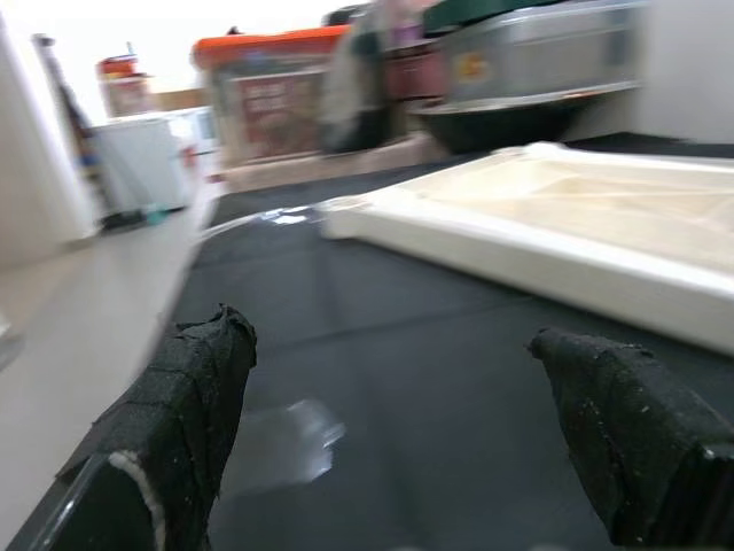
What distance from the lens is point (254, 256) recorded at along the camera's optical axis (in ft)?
1.66

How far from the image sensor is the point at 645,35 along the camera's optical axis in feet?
2.73

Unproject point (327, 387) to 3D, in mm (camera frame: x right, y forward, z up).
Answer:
(-25, 282, -68)

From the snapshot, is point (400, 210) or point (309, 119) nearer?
point (400, 210)

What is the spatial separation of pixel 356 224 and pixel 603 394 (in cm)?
43.5

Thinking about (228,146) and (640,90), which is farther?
(228,146)

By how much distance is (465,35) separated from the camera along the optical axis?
0.89 meters

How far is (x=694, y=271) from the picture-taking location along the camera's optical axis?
28.4 cm

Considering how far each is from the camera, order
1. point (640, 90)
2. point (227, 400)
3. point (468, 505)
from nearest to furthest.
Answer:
1. point (227, 400)
2. point (468, 505)
3. point (640, 90)

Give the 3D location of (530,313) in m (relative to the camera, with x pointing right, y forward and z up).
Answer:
(0.115, 0.332, -0.028)

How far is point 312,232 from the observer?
0.56 m

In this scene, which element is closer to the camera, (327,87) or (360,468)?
(360,468)

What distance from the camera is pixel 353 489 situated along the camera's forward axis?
21.0 centimetres

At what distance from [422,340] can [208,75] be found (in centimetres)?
96.0

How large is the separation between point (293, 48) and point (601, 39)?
2.059 ft

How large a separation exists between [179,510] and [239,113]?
3.635 ft

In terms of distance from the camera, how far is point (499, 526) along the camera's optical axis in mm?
185

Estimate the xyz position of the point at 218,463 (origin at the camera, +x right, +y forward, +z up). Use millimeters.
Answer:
(-26, 81, -33)

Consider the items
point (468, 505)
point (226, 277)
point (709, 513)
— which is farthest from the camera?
point (226, 277)

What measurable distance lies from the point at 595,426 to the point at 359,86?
1.13 m

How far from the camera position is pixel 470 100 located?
3.075 feet

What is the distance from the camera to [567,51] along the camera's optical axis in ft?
2.68

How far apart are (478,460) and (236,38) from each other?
3.456 ft
